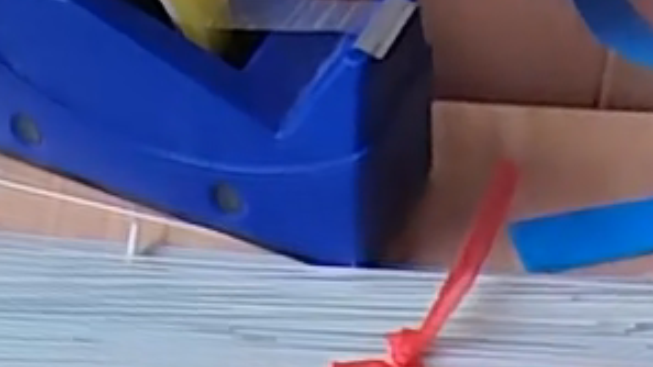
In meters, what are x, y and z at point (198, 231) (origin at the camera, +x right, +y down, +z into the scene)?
(-0.050, 0.019, 0.487)

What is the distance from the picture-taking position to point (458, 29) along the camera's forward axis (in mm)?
528

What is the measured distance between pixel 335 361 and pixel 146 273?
0.08m

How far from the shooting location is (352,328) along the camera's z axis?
1.470 ft

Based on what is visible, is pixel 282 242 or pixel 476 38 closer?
pixel 282 242

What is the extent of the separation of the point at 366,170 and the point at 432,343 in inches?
2.54

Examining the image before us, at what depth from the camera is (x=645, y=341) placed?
0.45 m

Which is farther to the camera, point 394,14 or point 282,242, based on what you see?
point 282,242

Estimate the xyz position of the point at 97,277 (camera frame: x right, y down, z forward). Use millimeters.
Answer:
(-86, 36, 463)

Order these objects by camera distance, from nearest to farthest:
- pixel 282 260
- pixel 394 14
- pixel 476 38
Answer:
pixel 394 14 < pixel 282 260 < pixel 476 38

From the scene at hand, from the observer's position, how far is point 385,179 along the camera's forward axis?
44.8 centimetres

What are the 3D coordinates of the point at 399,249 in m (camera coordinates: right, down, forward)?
(0.027, 0.025, 0.480)

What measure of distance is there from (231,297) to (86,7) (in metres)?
0.12

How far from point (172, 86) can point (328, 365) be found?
4.49 inches

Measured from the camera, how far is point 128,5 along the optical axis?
1.454 ft

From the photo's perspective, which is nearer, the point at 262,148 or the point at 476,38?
the point at 262,148

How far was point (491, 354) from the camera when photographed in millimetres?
437

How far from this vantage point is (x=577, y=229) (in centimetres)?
48.6

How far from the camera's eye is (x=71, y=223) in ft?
1.64

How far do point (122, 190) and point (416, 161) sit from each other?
0.12m

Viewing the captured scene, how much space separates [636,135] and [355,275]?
0.15 metres

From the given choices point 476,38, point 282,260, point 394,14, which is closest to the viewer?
point 394,14

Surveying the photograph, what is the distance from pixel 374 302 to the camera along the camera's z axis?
17.91 inches
